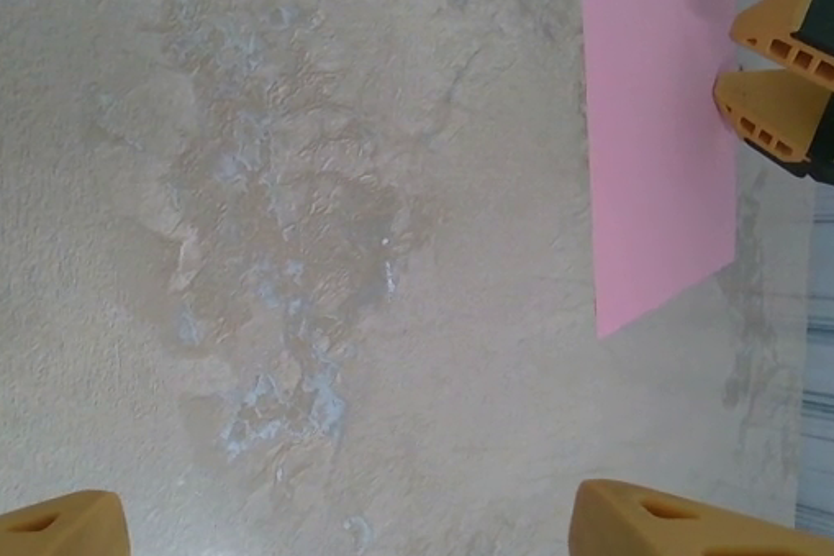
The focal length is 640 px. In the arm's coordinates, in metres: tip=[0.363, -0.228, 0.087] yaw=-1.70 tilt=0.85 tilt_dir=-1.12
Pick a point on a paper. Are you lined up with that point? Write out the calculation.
Paper: at (656, 118)
Where the gripper would land, going straight down: (132, 423)
Gap right in the image ~ 0.276 m
Gap up in the image ~ 0.109 m
Image right, in the arm's axes = (cos(yaw), sin(yaw)) = (cos(-1.70), sin(-1.70)) = (-0.129, -0.992)
Image up, in the arm's axes = (-sin(yaw), cos(yaw)) = (0.992, -0.129)
Move = gap right * image right + gap up * image up = 0.276 * (-0.129, -0.992) + 0.109 * (0.992, -0.129) = (0.073, -0.288) m
Goal = tip + move = (0.363, -0.228) + (0.073, -0.288) = (0.436, -0.516) m
Length of the move = sqrt(0.073**2 + (-0.288)**2) = 0.297 m
Lined up (within 0.02 m)? 0.297 >= 0.02, so no
